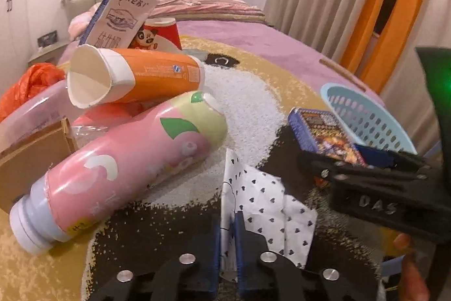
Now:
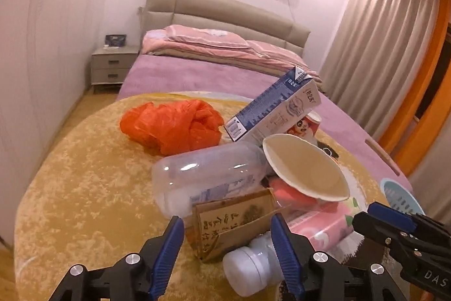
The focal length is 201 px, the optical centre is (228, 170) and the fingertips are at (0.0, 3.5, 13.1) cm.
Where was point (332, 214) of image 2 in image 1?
[137, 122]
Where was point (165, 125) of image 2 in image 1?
[11, 101]
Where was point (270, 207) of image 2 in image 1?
[64, 142]
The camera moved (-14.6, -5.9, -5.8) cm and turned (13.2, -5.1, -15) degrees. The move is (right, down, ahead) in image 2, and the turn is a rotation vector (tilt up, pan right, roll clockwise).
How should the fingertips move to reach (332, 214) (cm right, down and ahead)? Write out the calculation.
In image 1: (137, 122)
Lens distortion: too large to triangulate
Depth by eye ≈ 18.0 cm
Right of the camera ≈ 10.5 cm
Down from the camera ≈ 4.5 cm
Offset = (right, down, depth) - fingertips = (10.5, 4.5, 18.0) - (0.0, 3.5, 13.1) = (10.5, 1.0, 4.9) cm
Between the fingers? no
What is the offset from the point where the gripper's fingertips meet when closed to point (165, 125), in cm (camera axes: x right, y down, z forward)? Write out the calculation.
In image 1: (11, 101)
Lens distortion: too large to triangulate
Depth by eye ≈ 21.4 cm
Right of the camera ≈ -7.1 cm
Down from the camera ≈ -5.1 cm
Offset = (right, down, depth) - fingertips = (-7.1, -5.1, 21.4) - (0.0, 3.5, 13.1) = (-7.1, -8.6, 8.3) cm
Between the fingers? no
